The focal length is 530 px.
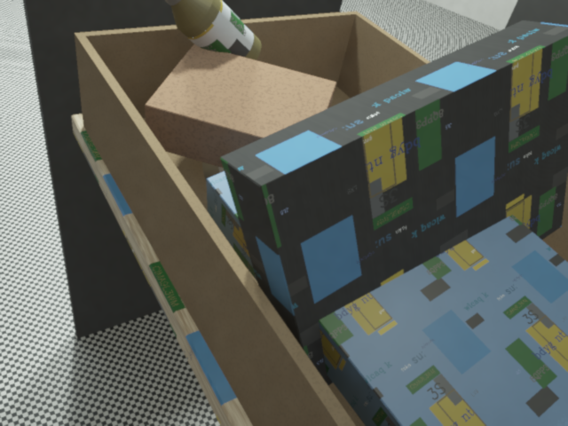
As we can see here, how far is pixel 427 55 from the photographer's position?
276.3 centimetres

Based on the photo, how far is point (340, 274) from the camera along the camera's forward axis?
353mm

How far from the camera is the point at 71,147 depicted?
0.877 meters

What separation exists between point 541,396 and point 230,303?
0.710 ft

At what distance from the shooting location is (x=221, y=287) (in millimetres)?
390

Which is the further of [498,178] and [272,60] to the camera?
[272,60]

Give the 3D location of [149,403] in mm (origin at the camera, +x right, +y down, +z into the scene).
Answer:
(-287, 407, 1127)

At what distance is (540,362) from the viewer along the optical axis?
356 mm

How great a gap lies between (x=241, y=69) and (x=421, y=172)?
0.982 feet

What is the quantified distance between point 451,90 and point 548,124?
0.396ft

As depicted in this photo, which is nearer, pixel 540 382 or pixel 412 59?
pixel 540 382

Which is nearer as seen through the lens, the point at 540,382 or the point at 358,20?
the point at 540,382

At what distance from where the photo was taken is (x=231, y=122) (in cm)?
51.7

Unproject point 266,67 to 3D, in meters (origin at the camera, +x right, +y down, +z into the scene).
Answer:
(-0.020, -0.165, 0.597)

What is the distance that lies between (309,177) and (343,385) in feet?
0.516

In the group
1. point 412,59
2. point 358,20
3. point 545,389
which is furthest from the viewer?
point 358,20

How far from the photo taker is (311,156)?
30.7cm

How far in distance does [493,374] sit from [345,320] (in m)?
0.102

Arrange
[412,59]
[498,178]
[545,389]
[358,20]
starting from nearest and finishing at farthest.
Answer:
1. [545,389]
2. [498,178]
3. [412,59]
4. [358,20]

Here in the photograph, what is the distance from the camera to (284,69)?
23.57 inches

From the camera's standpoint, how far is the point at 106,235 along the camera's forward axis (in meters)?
1.046

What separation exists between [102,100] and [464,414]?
17.39 inches

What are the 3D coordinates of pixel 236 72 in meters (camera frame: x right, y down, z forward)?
(-0.052, -0.155, 0.580)
